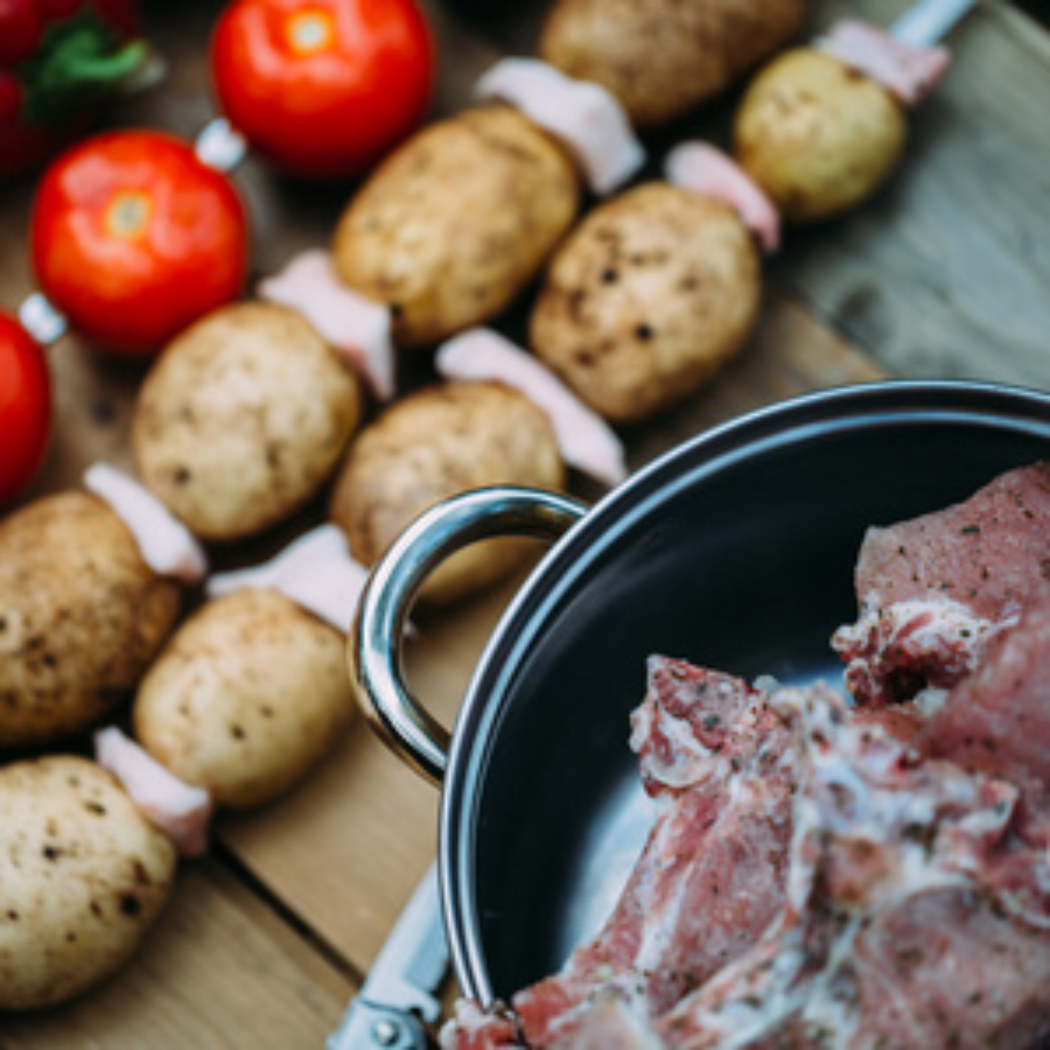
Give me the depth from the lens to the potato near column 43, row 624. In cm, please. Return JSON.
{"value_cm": 51.6}
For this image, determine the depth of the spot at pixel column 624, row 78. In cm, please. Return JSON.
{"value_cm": 56.0}
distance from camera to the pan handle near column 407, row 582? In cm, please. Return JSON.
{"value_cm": 43.6}
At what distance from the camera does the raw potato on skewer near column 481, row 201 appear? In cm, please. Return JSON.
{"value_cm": 54.1}
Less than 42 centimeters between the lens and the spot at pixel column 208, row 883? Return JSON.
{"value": false}
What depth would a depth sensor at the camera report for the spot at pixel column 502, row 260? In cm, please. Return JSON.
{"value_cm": 54.7}
